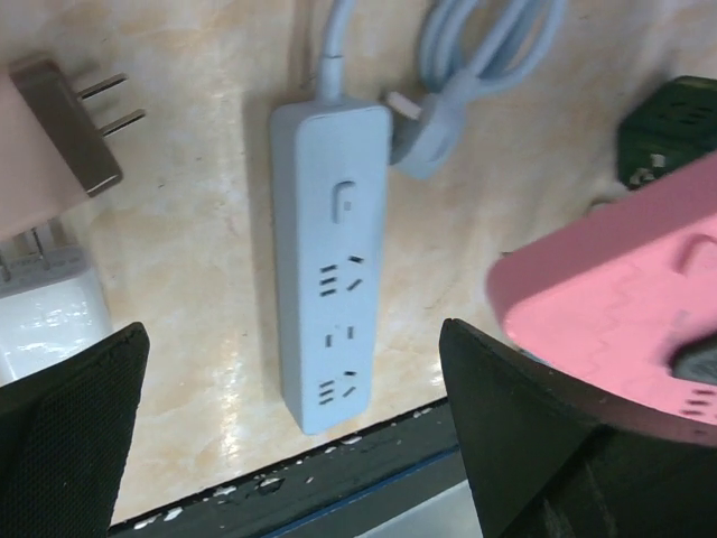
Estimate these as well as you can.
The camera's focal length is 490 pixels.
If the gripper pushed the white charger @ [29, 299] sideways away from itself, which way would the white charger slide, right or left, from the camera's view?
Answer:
left
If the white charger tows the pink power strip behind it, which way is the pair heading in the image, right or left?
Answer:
left
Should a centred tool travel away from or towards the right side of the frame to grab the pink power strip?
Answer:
towards
